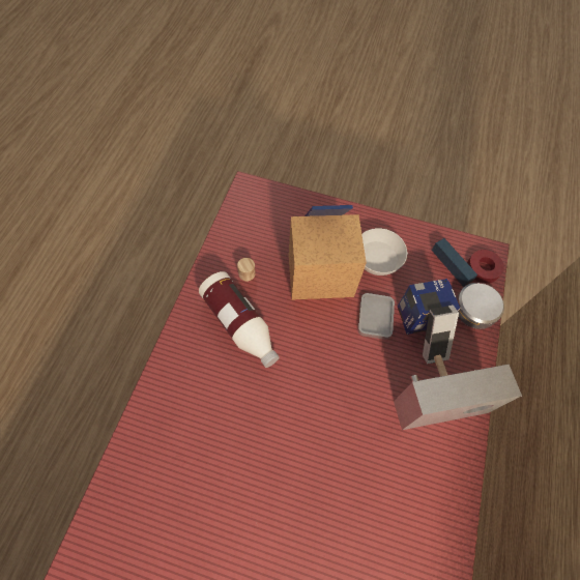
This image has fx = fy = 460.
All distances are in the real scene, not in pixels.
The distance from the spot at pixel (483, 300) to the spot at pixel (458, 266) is 8.3 cm.
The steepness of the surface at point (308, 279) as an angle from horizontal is 90°.
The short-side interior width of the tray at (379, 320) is 5.5 cm.
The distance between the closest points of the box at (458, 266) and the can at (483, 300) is 0.8 cm.
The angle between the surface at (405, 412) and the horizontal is 90°.
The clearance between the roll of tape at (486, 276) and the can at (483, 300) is 2.1 cm.
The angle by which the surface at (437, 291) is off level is 0°.
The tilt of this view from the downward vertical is 27°.
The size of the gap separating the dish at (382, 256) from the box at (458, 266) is 6.5 cm.
